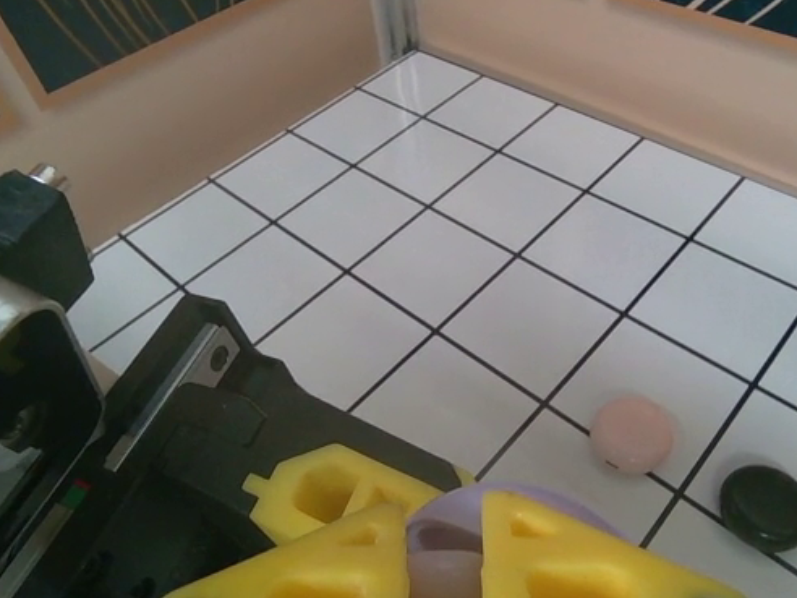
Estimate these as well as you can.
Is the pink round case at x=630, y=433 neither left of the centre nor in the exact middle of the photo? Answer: yes
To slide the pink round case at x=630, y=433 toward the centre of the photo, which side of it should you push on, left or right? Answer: right
